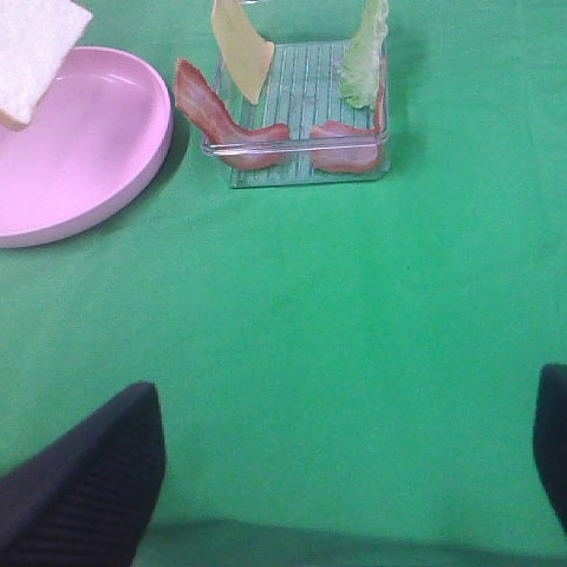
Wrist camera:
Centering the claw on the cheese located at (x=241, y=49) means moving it seven centimetres to the left and six centimetres up.
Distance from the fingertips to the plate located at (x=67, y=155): forty-three centimetres.
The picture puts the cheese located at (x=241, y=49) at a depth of forty-nine centimetres.
